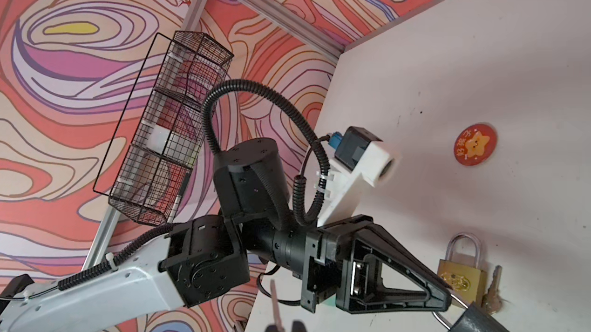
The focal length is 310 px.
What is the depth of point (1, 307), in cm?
33.1
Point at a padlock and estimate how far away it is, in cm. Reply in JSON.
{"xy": [467, 279], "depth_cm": 31.3}
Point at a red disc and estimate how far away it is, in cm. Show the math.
Location: (477, 141)
Edge pixels: (464, 130), (486, 159)
Span in the image = √((486 - 464)² + (159 - 130)²) = 36 px
Actual span ≈ 4.3 cm
Distance from the camera = focal length × actual span / span in the image = 310 × 4.3 / 36 = 37.0 cm
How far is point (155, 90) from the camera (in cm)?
69.5
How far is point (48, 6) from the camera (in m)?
0.66
